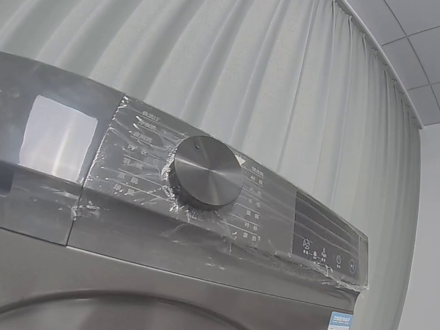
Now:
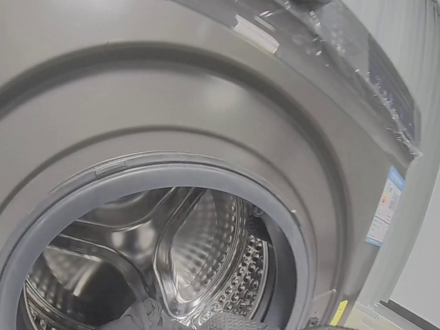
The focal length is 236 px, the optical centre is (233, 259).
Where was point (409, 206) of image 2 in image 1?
[389, 284]
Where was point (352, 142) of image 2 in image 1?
[278, 315]
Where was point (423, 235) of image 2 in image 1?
[408, 307]
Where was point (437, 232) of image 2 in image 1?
[421, 302]
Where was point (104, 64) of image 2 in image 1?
[29, 308]
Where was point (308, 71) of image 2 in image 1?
[219, 274]
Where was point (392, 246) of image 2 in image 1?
[378, 324]
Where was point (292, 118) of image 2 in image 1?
[207, 317]
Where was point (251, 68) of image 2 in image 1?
[157, 292]
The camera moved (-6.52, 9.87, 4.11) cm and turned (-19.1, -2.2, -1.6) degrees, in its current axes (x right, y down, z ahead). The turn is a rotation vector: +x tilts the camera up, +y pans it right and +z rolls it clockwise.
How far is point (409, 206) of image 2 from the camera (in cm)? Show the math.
Same point in image 1: (389, 284)
Lens distortion: too large to triangulate
Depth by eye ≈ 157.9 cm
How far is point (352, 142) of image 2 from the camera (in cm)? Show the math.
Same point in image 1: (278, 315)
Lens distortion: too large to triangulate
Depth by eye ≈ 21.2 cm
